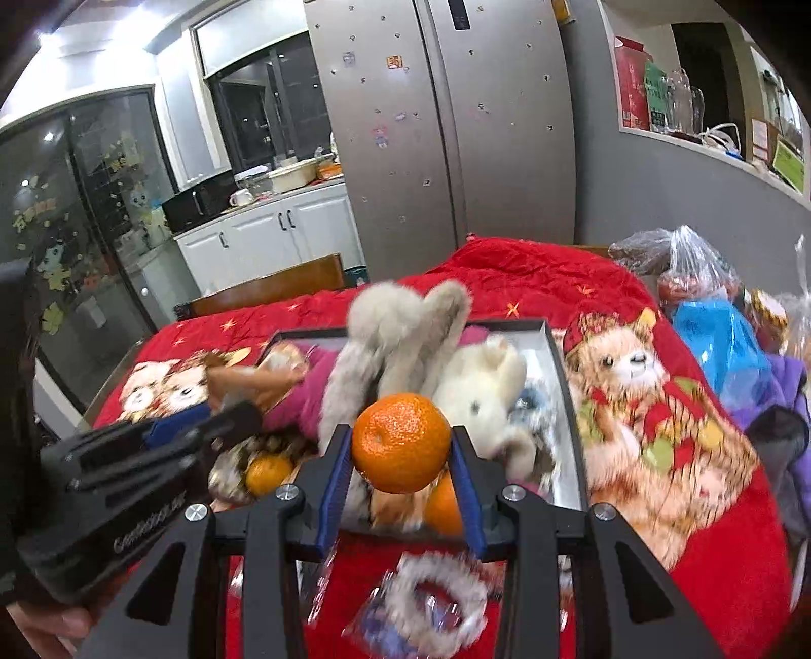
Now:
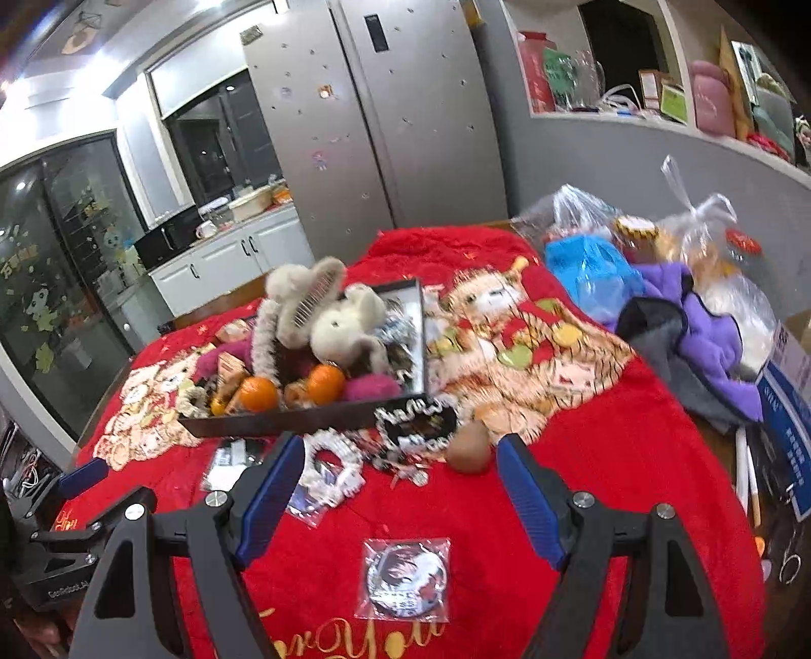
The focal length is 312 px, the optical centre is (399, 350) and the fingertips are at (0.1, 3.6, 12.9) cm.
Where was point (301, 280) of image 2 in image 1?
[416, 319]
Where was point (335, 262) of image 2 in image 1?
[456, 290]
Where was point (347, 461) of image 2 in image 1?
[469, 607]
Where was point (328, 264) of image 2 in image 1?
[448, 293]
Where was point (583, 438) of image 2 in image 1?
[713, 564]
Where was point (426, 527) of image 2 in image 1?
out of view
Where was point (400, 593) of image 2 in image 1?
out of view
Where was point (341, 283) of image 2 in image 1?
[464, 323]
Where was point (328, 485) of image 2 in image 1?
[440, 636]
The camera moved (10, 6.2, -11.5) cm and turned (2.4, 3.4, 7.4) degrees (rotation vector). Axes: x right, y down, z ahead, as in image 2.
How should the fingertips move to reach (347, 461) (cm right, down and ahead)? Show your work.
Match in image 1: (469, 607)
Lens distortion: too large to triangulate
Depth by eye ≈ 25.4 cm
Right of the camera ≈ -4.5 cm
Down from the camera ≈ 9.5 cm
From the fingertips = (right, down, depth) - fingertips = (-4.5, 9.5, 25.4) - (0.1, 3.6, 12.9) = (-4.6, 5.9, 12.5) cm
Between the fingers? no
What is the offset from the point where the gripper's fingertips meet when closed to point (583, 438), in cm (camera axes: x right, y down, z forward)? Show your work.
Match in image 1: (713, 564)
Lens distortion: too large to triangulate
Depth by eye ≈ 21.9 cm
Right of the camera ≈ 15.3 cm
Down from the camera ≈ 7.3 cm
From the fingertips = (right, down, depth) - fingertips = (15.3, 7.3, 21.9) - (0.1, 3.6, 12.9) = (15.2, 3.7, 9.0) cm
Between the fingers? no
